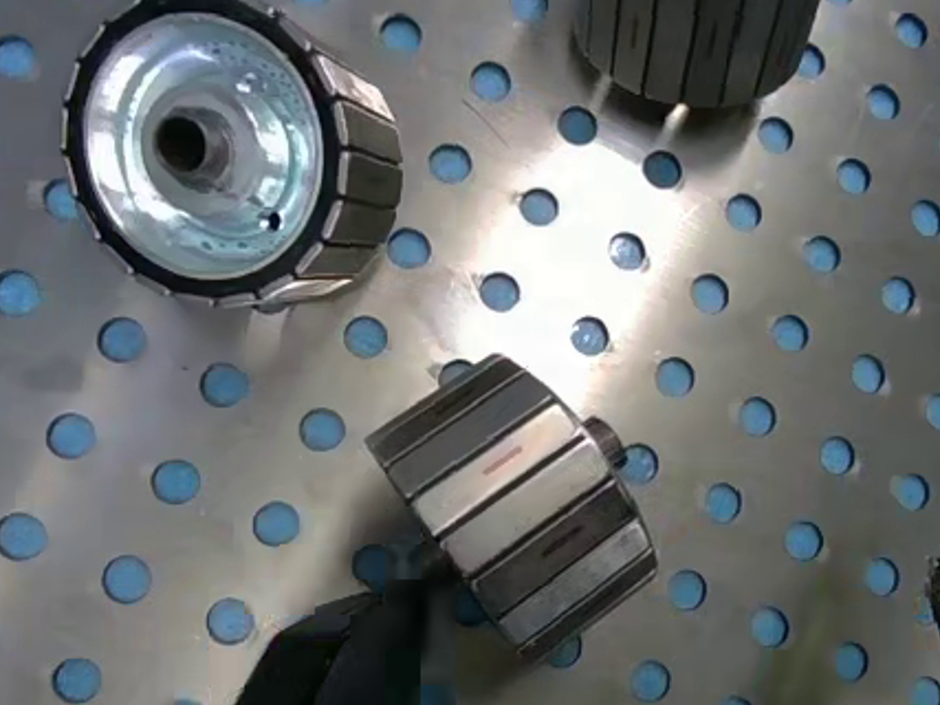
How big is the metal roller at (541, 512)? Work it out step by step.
True size ≈ 3.7 cm
Edge pixels: (449, 384), (610, 607)
Apparent size = √((610 − 449)² + (607 − 384)²) = 275 px
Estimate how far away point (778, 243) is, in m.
0.14
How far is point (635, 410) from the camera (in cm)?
13.4
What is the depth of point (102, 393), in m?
0.12
